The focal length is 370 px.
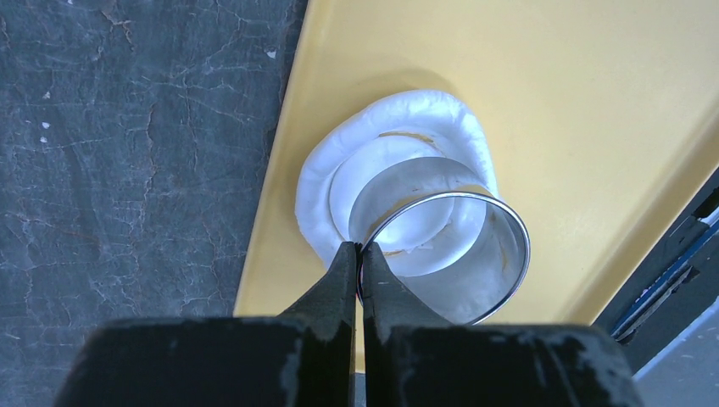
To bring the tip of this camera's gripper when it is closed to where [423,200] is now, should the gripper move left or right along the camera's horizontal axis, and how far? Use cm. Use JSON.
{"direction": "right", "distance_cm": 2.2}

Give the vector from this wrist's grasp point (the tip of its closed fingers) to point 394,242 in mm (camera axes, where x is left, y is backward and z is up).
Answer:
(-16, -27, 1)

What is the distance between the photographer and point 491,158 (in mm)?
169

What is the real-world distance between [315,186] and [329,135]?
0.024m

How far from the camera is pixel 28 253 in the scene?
18.5 cm

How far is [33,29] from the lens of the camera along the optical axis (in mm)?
141

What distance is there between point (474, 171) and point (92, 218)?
0.187 m

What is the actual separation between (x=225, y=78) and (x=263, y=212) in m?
0.066

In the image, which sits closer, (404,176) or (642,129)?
(404,176)

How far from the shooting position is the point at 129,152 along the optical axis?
0.167 meters

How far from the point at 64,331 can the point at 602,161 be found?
0.319 metres

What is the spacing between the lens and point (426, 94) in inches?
6.19

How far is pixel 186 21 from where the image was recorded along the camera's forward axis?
146 mm

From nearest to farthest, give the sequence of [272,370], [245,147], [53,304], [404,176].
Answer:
[272,370] → [404,176] → [245,147] → [53,304]

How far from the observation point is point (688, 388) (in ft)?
1.022

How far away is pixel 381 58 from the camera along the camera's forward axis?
16.0cm

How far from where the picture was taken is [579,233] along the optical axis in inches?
8.58

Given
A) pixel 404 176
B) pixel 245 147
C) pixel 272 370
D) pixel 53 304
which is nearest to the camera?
pixel 272 370

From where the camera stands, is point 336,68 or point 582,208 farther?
point 582,208

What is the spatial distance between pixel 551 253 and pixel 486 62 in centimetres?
12.5

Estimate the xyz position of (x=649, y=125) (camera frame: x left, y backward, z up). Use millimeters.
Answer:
(-148, -189, 41)

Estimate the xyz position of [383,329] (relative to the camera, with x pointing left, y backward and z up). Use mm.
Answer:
(-3, -67, -23)

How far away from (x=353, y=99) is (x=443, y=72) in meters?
0.043

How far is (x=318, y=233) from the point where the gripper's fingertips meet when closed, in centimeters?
3.5

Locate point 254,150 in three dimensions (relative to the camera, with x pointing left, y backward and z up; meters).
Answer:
(0.053, -0.173, 0.026)

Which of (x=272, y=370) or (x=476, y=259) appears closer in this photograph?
(x=272, y=370)

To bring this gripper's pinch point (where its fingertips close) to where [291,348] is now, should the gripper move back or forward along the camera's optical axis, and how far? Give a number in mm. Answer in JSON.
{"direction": "back", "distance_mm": 117}
